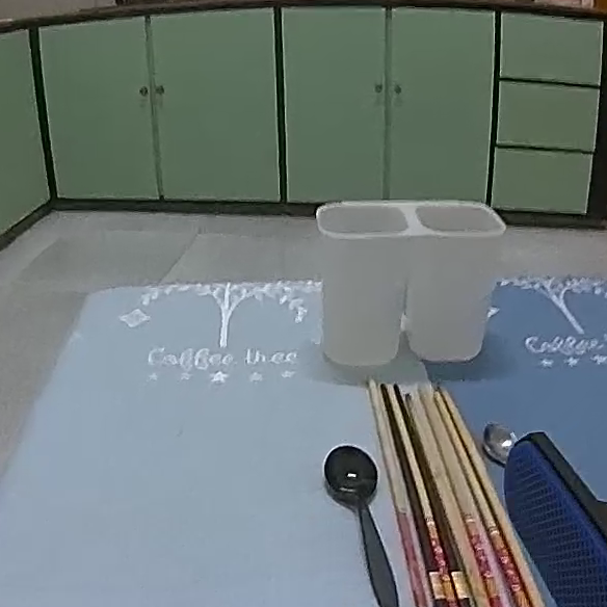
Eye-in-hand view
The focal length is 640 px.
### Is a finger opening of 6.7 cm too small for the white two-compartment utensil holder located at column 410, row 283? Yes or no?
yes

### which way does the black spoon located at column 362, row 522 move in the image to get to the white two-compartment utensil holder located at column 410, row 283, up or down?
up

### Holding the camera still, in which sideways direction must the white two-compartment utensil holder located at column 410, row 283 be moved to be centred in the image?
left

